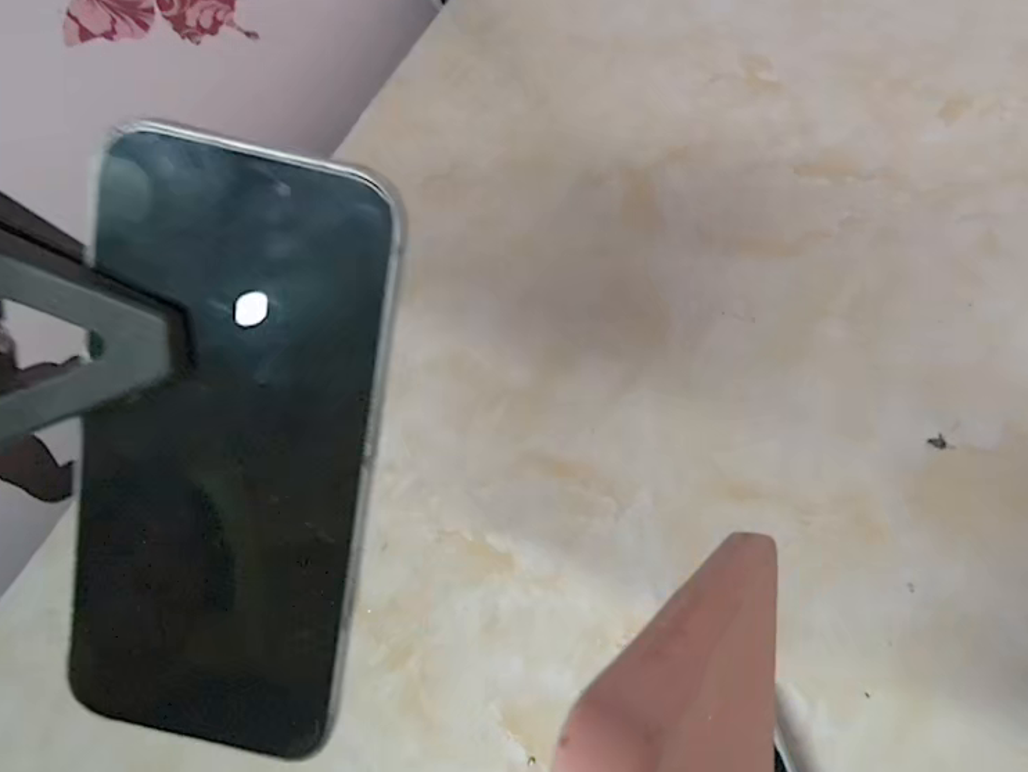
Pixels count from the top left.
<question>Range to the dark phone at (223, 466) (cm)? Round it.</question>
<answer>I'd say 23 cm.</answer>
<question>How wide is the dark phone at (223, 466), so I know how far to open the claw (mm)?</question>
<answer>Close to 70 mm.</answer>
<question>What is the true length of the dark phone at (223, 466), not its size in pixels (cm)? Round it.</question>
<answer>I make the dark phone at (223, 466) about 14 cm.</answer>
